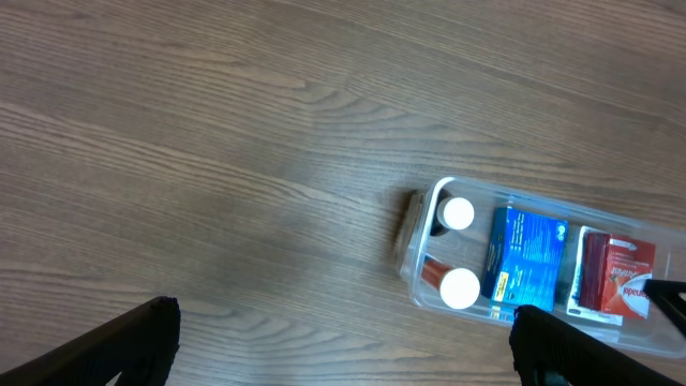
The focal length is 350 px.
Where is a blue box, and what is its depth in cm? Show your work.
Location: (527, 234)
Edges: (515, 304), (532, 214)
Apparent size = √((532 - 515)² + (304 - 214)²) = 92 px
Real size ≈ 10.9 cm
Distance from the camera = focal length × real size / apparent size = 350 × 10.9 / 92 = 41.5 cm
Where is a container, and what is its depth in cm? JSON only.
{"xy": [654, 328], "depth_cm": 42.8}
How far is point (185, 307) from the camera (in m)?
0.393
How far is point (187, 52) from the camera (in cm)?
40.2
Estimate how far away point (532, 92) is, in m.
0.457
